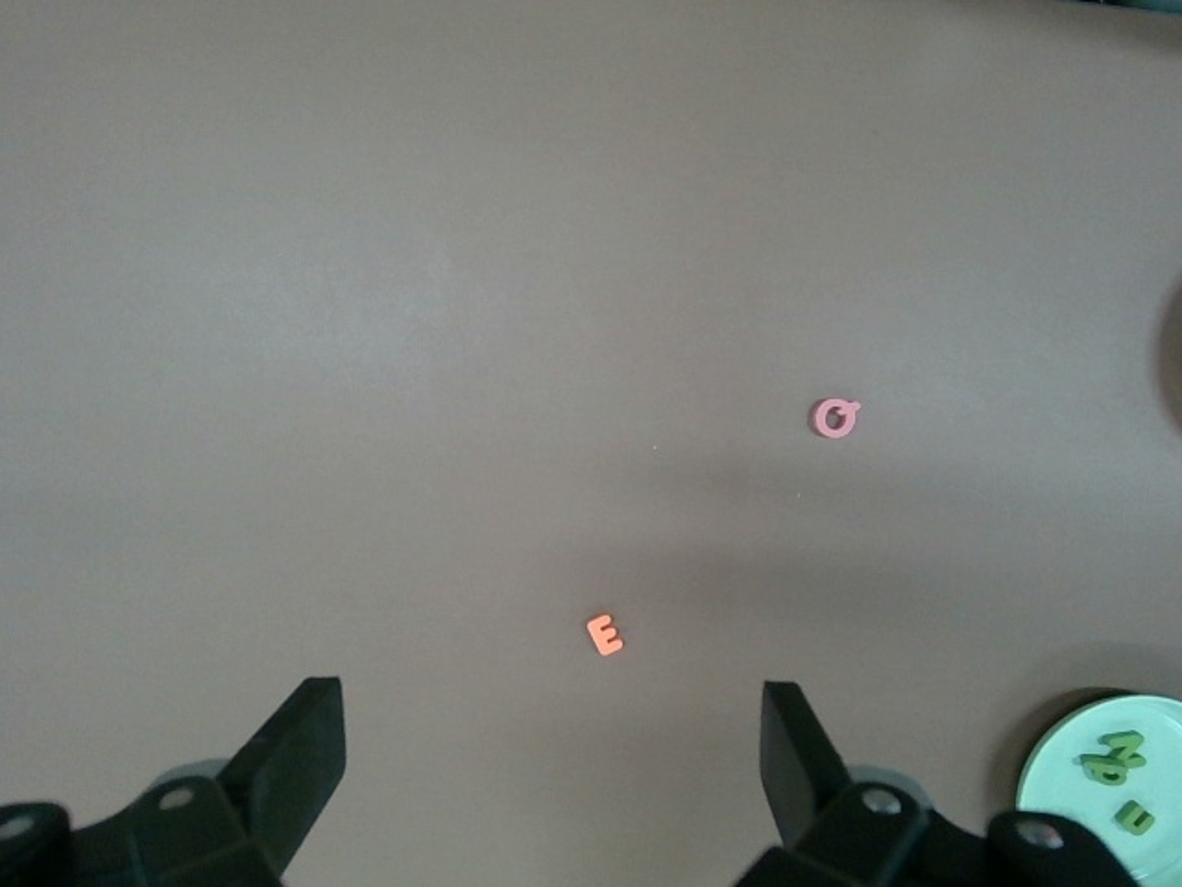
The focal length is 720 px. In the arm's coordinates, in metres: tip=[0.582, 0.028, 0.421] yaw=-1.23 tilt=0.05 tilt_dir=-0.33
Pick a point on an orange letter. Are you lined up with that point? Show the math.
Orange letter: pixel (601, 629)
Spot straight below the gripper: (570, 499)
Offset right in the image ≈ 0.023 m
Offset up in the image ≈ -0.109 m
Image right, in the arm's axes = (cos(yaw), sin(yaw)) = (cos(-1.23), sin(-1.23)) = (0.334, -0.942)
Image up, in the arm's axes = (-sin(yaw), cos(yaw)) = (0.942, 0.334)
Move = offset right × image right + offset up × image up = 0.023 × (0.334, -0.942) + (-0.109) × (0.942, 0.334) = (-0.095, -0.058) m
Target = tip + move = (0.582, 0.028) + (-0.095, -0.058) = (0.487, -0.030) m
Distance to move = √((-0.095)² + (-0.058)²) = 0.111 m
Lined up (within 0.02 m)? 0.111 ≥ 0.02, so no
